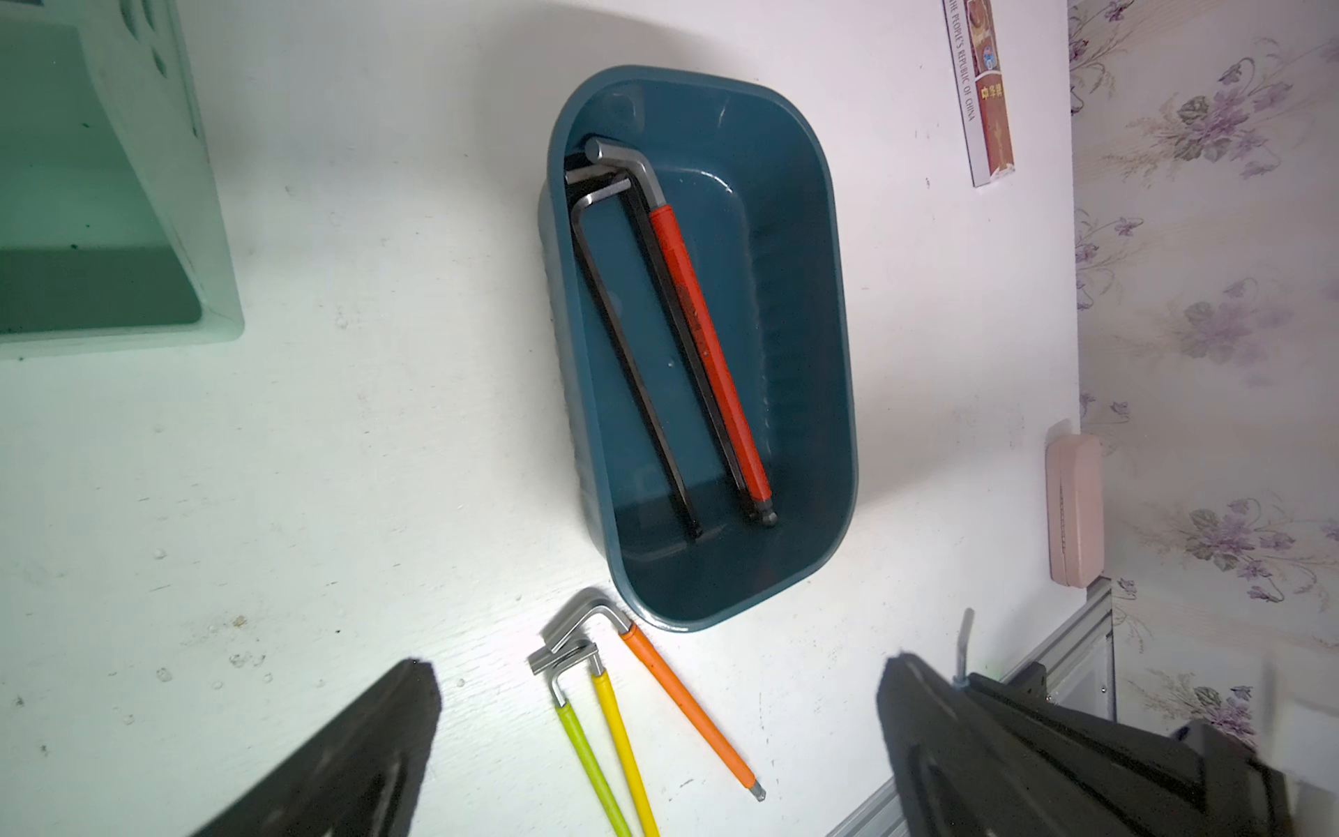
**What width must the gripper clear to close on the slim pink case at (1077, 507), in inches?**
2.7 in

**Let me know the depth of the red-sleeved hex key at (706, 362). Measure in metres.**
0.289 m

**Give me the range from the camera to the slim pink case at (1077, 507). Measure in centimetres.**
52.9 cm

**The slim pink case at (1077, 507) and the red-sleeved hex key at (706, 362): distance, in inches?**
20.4 in

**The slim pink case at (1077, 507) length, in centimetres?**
17.0 cm

